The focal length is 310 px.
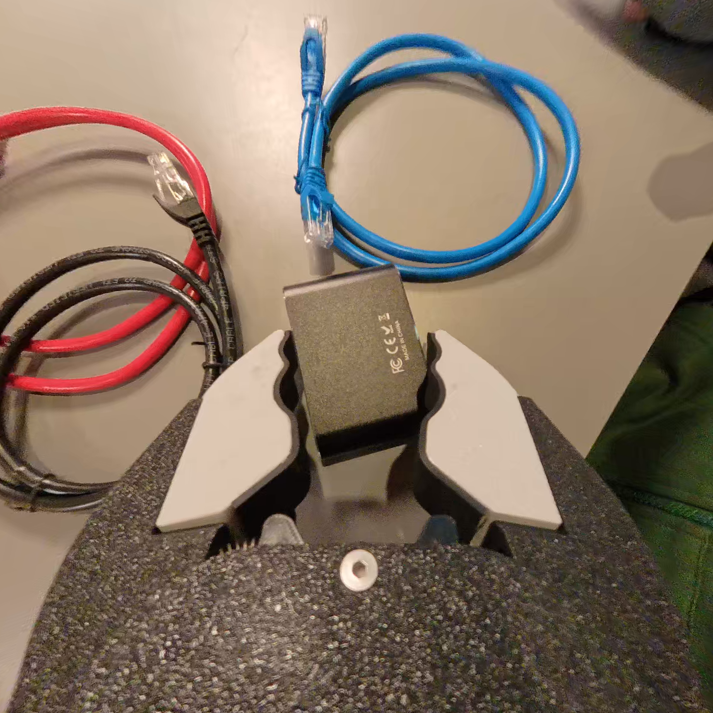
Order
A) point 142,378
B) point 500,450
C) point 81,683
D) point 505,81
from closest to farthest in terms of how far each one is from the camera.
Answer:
point 81,683 < point 500,450 < point 142,378 < point 505,81

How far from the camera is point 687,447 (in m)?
0.204

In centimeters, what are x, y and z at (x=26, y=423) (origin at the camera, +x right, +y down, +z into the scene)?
(-15.0, 3.1, 14.5)

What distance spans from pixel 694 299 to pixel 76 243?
47.0cm

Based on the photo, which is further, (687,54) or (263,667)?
(687,54)

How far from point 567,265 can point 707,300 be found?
240 millimetres

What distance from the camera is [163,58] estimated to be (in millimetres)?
189

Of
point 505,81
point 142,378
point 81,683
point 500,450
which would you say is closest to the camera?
point 81,683

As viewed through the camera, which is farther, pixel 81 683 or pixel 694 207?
pixel 694 207

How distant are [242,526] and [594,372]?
16.2cm

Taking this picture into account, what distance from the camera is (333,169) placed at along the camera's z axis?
0.565 ft

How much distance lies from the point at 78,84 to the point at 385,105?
0.588 ft

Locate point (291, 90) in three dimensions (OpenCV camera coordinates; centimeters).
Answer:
(-3.8, -15.5, 18.3)

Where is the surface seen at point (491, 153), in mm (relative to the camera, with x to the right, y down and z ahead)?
(76, -113, 173)

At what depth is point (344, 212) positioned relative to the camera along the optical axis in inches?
6.57

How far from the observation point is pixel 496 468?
70 mm

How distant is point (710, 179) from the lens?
0.546 ft

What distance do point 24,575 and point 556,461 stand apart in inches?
8.03

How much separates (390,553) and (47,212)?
0.232 metres

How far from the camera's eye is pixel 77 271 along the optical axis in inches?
6.33

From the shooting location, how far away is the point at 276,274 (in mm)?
160

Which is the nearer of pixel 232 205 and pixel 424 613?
pixel 424 613

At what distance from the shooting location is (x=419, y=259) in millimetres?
152
